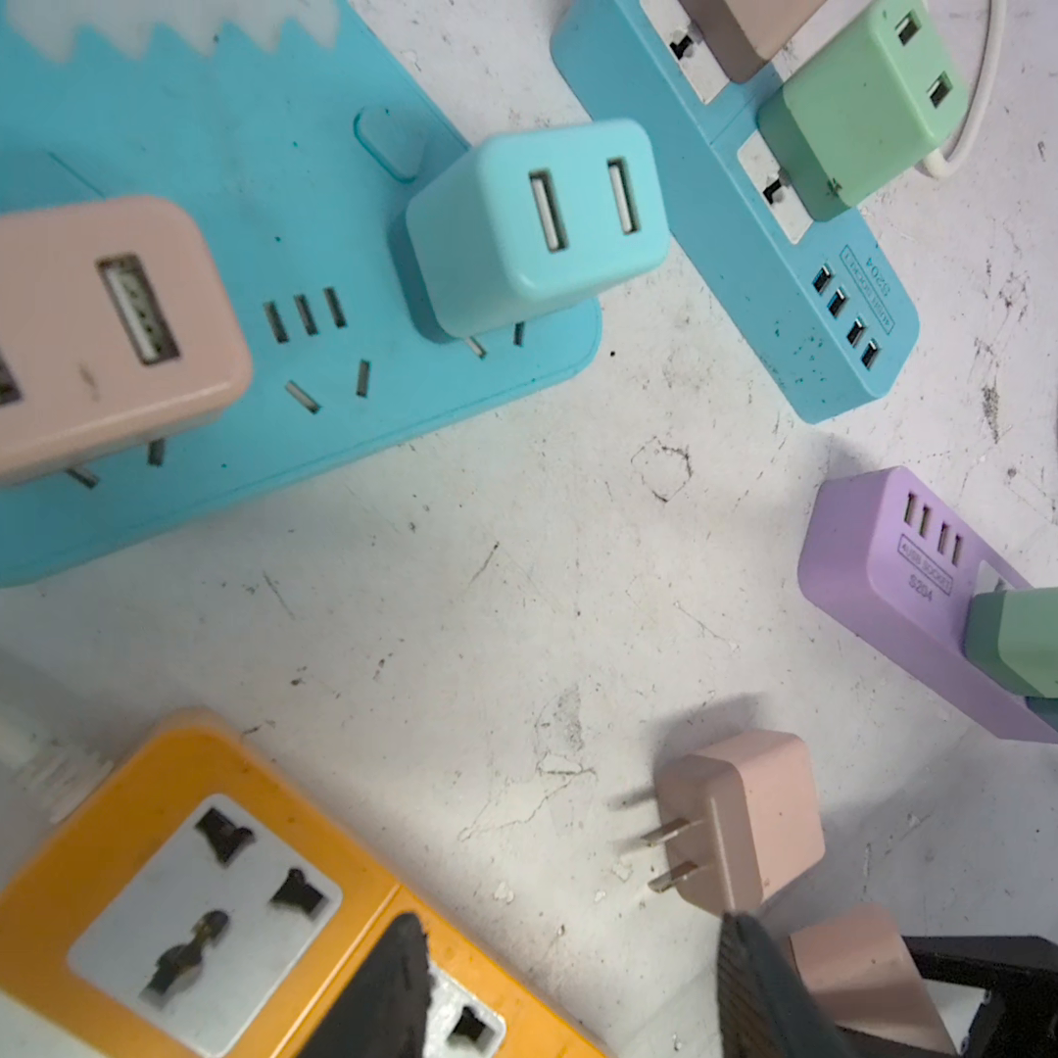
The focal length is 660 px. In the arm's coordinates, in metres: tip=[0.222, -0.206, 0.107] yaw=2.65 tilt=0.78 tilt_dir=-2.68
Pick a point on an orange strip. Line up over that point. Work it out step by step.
Orange strip: at (45, 914)
Going straight down, the gripper lands at: (400, 835)
Offset right in the image: about -0.069 m
Offset up in the image: about 0.000 m
Image right, in the arm's axes = (cos(yaw), sin(yaw)) = (cos(2.65), sin(2.65)) = (-0.882, 0.472)
Image up, in the arm's axes = (-sin(yaw), cos(yaw)) = (-0.472, -0.882)
Move = offset right * image right + offset up * image up = -0.069 * (-0.882, 0.472) + 0.000 * (-0.472, -0.882) = (0.061, -0.033) m
Goal = tip + move = (0.222, -0.206) + (0.061, -0.033) = (0.283, -0.239) m
Length of the move = sqrt(0.061^2 + (-0.033)^2) = 0.069 m
Lined up before the move (within 0.02 m)? 0.069 >= 0.02, so no
